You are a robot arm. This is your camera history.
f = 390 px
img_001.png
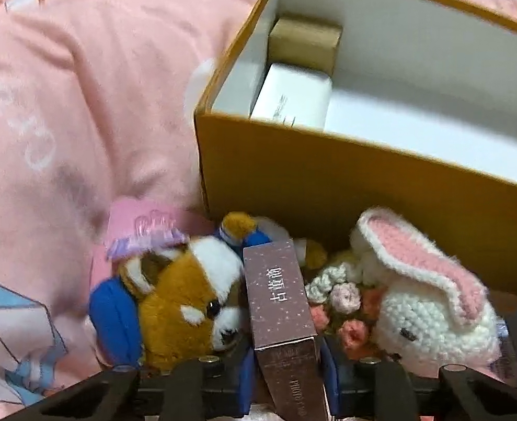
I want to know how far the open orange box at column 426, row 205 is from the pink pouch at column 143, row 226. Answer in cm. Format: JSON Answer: {"value_cm": 16.7}
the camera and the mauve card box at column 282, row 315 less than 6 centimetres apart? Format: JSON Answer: {"value": false}
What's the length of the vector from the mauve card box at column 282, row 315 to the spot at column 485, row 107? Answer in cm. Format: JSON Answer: {"value_cm": 36.6}
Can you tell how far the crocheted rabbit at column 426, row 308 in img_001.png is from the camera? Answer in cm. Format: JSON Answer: {"value_cm": 16.4}
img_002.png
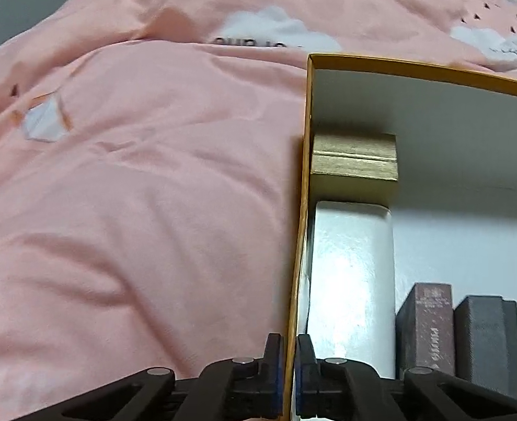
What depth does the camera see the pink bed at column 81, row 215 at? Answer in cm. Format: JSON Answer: {"value_cm": 17.6}
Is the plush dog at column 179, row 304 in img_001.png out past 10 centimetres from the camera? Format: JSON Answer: {"value": true}
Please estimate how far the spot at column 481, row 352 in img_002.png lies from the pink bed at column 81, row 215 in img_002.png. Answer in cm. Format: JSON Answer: {"value_cm": 21.2}
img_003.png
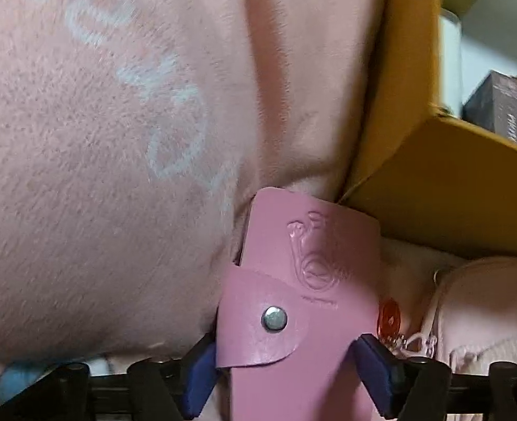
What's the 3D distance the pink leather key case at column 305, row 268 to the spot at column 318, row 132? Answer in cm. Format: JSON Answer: {"value_cm": 5.7}
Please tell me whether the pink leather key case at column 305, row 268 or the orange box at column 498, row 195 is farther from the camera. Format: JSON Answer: {"value": "pink leather key case"}
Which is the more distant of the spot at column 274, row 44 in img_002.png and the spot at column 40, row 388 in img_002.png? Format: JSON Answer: {"value": "spot at column 274, row 44 in img_002.png"}
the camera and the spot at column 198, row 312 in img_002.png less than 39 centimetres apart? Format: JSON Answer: {"value": true}
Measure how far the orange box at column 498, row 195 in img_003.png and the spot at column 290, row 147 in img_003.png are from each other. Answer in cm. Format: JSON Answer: {"value_cm": 8.4}
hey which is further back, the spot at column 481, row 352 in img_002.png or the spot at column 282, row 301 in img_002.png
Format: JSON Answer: {"value": "spot at column 282, row 301 in img_002.png"}
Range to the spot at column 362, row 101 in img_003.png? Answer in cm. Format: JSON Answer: {"value_cm": 17.3}
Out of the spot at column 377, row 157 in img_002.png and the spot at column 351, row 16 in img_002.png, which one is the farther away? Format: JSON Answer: {"value": "spot at column 351, row 16 in img_002.png"}
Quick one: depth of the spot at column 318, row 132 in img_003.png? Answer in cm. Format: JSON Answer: {"value_cm": 16.3}
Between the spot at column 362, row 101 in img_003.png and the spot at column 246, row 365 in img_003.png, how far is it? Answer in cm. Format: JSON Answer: {"value_cm": 12.6}
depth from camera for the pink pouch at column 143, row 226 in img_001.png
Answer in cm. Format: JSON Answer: {"value_cm": 23.4}
